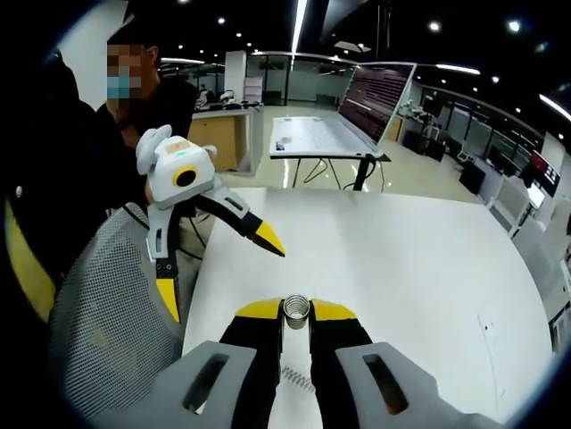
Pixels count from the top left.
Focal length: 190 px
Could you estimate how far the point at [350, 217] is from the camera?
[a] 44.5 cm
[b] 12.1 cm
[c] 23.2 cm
[a]
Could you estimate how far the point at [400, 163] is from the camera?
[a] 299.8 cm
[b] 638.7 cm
[a]
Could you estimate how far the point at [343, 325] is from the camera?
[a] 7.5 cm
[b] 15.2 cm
[a]
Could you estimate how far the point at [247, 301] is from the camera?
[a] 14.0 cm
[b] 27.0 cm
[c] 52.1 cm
[b]
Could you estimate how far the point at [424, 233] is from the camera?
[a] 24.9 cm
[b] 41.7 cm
[b]
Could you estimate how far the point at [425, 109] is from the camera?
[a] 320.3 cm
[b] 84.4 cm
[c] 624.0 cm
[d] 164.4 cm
[a]
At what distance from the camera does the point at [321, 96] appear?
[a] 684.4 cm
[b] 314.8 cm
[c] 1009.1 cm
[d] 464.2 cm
[d]
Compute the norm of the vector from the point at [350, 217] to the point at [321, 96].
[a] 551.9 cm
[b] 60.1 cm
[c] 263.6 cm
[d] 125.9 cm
[a]
